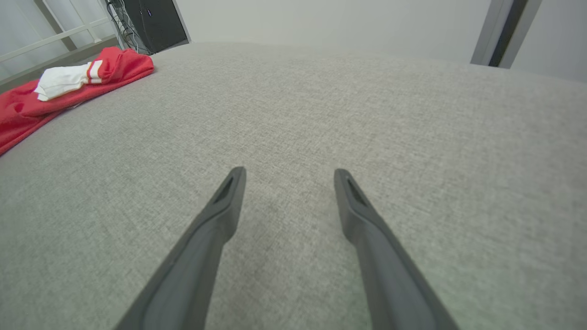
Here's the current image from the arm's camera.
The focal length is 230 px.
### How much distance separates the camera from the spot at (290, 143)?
~0.151 m

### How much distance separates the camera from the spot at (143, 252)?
~0.109 m

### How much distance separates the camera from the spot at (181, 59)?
~0.356 m

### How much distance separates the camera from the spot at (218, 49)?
~0.370 m

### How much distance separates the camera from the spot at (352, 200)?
~0.086 m

